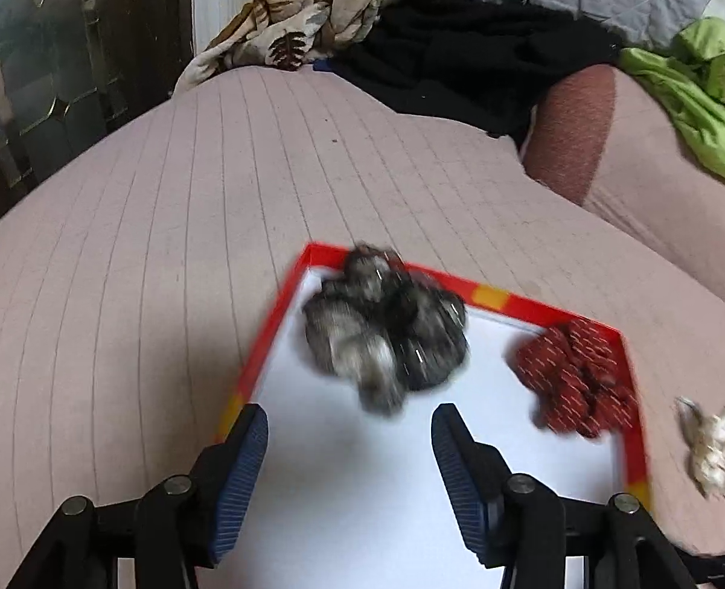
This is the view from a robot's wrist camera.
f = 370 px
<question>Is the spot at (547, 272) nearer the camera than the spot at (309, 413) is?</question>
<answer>no</answer>
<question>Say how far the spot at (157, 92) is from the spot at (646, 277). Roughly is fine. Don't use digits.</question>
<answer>one hundred eight centimetres</answer>
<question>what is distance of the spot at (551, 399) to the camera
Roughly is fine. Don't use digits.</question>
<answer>twenty-two centimetres</answer>
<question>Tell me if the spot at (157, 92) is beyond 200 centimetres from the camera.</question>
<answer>no</answer>
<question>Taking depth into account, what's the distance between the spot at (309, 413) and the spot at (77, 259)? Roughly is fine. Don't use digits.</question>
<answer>twenty-five centimetres</answer>
